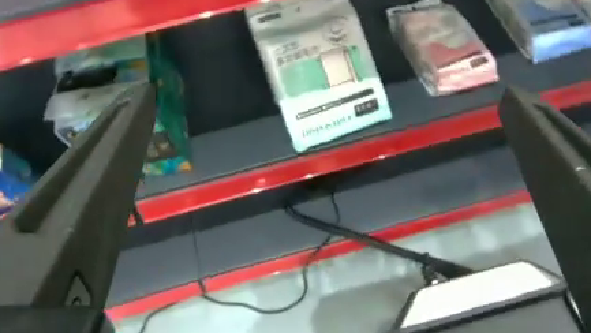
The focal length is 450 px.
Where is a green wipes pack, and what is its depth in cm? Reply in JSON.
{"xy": [322, 77], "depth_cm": 73.1}
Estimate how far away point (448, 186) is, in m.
1.101
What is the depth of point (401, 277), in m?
1.120
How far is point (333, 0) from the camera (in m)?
0.761
